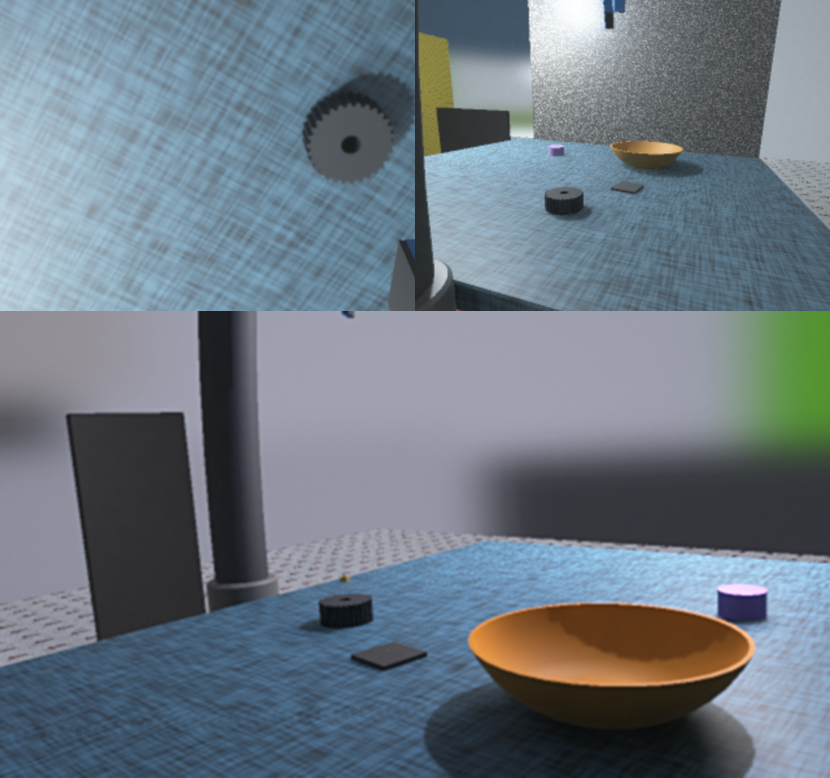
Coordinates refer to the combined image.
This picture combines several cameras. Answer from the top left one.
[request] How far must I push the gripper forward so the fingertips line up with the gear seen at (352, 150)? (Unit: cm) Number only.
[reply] 26.4
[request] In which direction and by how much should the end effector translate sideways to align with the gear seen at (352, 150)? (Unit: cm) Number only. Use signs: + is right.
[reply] 9.3
